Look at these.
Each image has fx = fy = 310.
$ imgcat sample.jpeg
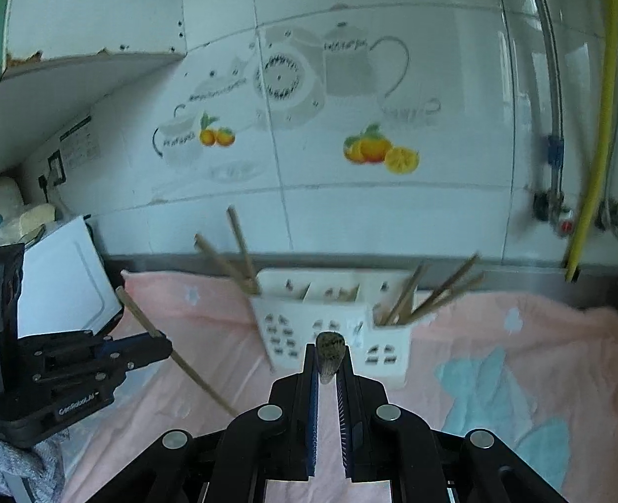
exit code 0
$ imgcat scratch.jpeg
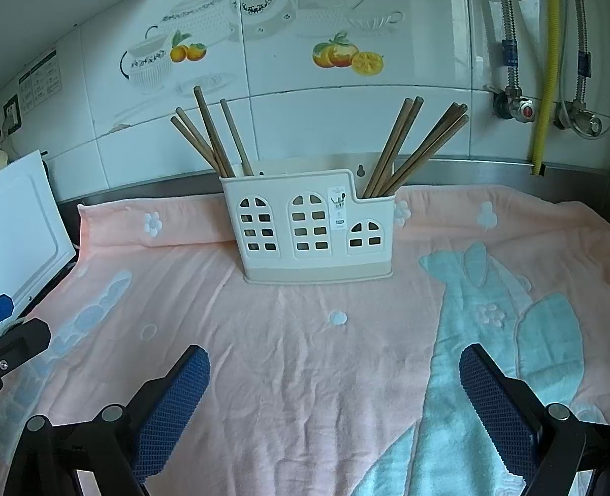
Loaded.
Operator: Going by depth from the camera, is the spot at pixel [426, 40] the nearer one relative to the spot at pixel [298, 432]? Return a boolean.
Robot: false
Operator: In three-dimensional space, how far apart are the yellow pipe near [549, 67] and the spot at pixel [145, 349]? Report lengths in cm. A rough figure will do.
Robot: 66 cm
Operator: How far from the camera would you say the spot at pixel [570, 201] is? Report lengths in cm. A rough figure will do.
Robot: 38 cm
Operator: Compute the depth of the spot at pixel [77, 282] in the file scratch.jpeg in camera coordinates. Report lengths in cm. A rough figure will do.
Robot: 46 cm
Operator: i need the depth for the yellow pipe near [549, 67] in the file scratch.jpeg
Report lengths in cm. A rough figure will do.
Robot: 30 cm
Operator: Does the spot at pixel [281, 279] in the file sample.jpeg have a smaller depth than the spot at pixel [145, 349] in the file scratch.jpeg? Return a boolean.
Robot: false
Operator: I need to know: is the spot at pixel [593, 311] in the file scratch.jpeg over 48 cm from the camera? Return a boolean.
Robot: false
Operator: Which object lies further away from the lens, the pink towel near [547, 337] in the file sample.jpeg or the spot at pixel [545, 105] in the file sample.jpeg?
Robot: the pink towel near [547, 337] in the file sample.jpeg
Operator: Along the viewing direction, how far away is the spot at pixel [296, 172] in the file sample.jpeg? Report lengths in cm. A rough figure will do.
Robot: 43 cm
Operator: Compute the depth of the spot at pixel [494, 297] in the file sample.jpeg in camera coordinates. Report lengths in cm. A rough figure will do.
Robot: 38 cm
